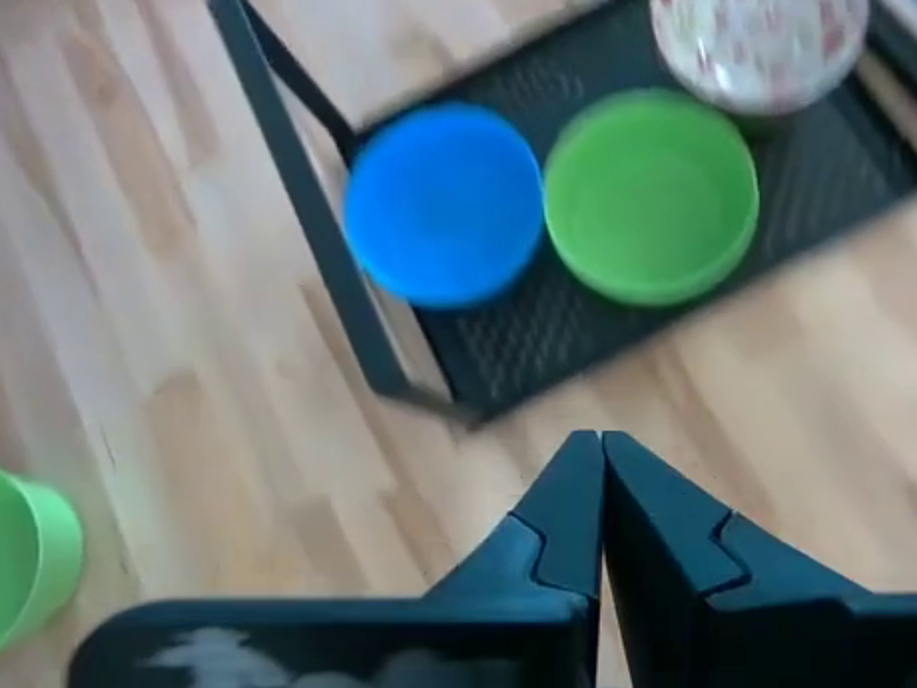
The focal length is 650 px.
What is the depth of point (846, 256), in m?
0.394
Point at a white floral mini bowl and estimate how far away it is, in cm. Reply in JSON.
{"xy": [760, 52], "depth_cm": 41.5}
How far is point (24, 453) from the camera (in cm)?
44.4
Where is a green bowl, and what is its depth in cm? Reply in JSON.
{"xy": [648, 166], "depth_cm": 41.4}
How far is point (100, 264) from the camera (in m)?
0.469
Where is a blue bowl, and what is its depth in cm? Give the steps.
Location: (441, 208)
Opposite edges: (343, 206), (541, 206)
Apparent size = 541 - 343 = 198 px
Real size ≈ 11.7 cm
Depth = focal length × real size / apparent size = 650 × 11.7 / 198 = 38.4 cm
